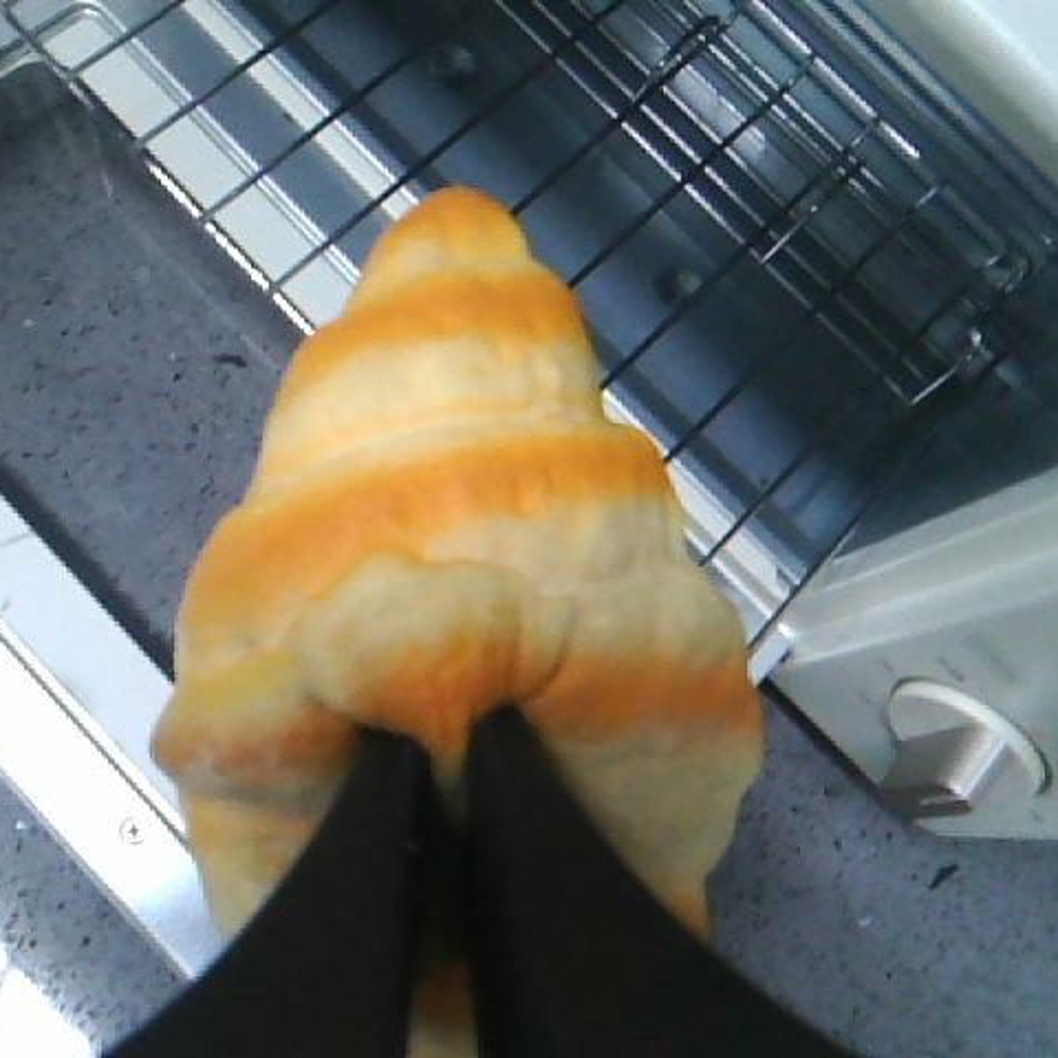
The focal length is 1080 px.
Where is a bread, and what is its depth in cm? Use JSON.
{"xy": [450, 545], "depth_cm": 11.5}
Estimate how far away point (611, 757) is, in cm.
11.8
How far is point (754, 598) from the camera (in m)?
0.283
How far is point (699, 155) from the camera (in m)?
0.341
